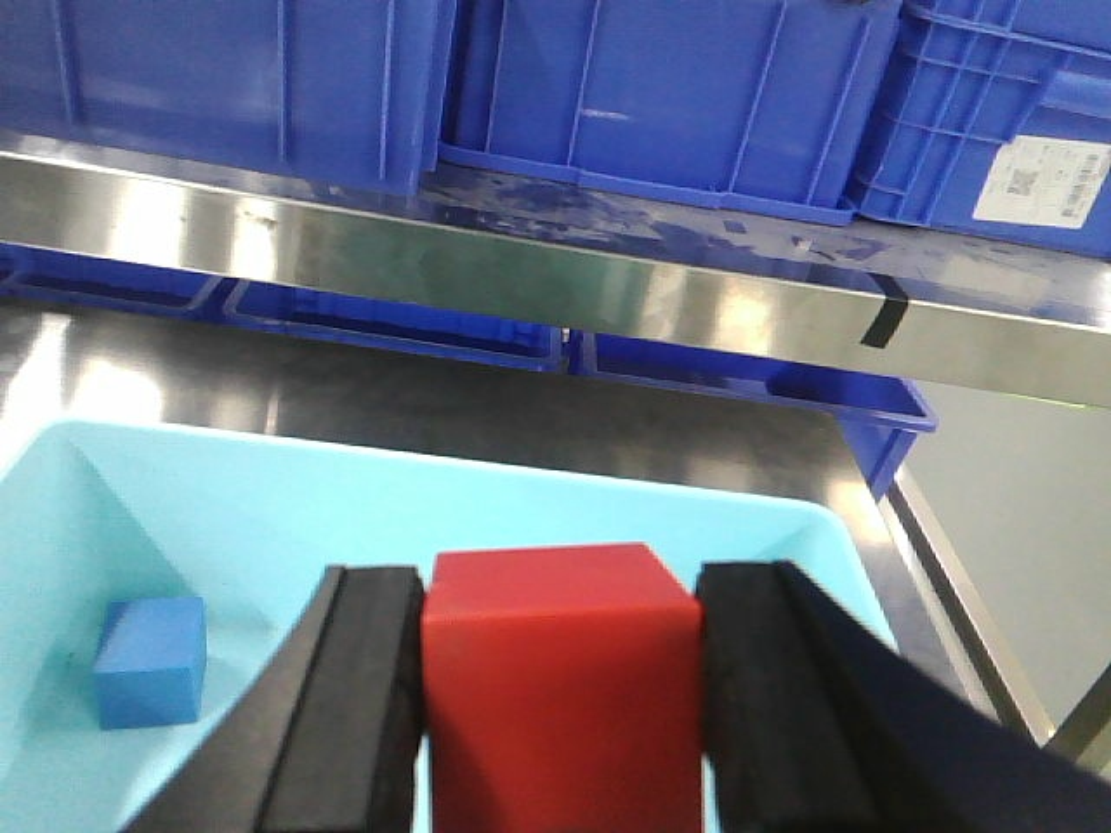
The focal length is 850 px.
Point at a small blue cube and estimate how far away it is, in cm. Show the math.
Position in the image: (148, 669)
Edges: (150, 599), (150, 726)
Size in pixels = 726 - 599 = 127 px
True size ≈ 4.7 cm
Depth = focal length * true size / size in pixels = 850 * 4.7 / 127 = 31.5 cm
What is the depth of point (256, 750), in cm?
7.5
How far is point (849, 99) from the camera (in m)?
0.67
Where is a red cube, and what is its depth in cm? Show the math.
Position in the image: (565, 689)
Edges: (426, 688), (698, 688)
Size in pixels = 698 - 426 = 272 px
True size ≈ 3.1 cm
Depth = focal length * true size / size in pixels = 850 * 3.1 / 272 = 9.7 cm
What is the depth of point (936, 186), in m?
0.72
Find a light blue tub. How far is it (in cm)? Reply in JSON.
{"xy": [113, 511], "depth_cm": 34.6}
